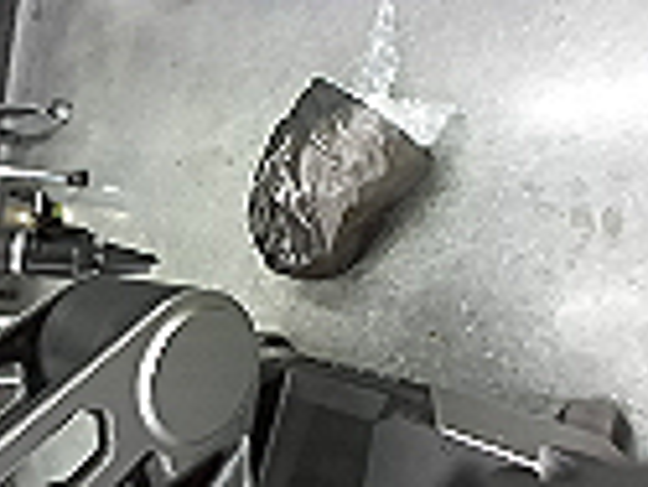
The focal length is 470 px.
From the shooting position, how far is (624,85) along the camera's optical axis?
2.152 ft

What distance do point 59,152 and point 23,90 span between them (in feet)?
1.954

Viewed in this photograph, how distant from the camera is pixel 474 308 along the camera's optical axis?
74.9 centimetres

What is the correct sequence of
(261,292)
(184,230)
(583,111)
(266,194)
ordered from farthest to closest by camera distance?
(184,230)
(261,292)
(266,194)
(583,111)

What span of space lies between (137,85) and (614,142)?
4.495ft

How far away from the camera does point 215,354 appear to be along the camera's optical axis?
1.218 feet

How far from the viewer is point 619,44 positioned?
26.21 inches

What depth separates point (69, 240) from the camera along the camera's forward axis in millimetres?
639

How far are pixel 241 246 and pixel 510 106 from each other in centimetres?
65.9

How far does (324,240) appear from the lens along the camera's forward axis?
0.755 meters

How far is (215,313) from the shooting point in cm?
37.1

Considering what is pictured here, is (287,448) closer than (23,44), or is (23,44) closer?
(287,448)

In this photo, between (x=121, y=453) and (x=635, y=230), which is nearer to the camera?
(x=121, y=453)

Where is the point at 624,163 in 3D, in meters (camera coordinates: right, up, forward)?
(0.421, 0.113, 0.645)

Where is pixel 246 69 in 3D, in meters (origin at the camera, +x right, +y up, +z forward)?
(-0.194, 0.437, 1.180)

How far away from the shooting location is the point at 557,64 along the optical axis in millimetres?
715

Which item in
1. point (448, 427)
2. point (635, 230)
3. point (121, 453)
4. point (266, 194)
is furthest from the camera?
point (266, 194)

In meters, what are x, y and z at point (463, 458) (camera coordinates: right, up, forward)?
(0.141, -0.217, 0.468)

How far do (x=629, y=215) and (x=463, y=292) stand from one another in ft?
0.853

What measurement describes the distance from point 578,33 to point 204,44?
96.8 cm

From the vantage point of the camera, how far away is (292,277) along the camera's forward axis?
82.9cm

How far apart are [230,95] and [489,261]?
79.7 centimetres

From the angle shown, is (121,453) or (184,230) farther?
(184,230)
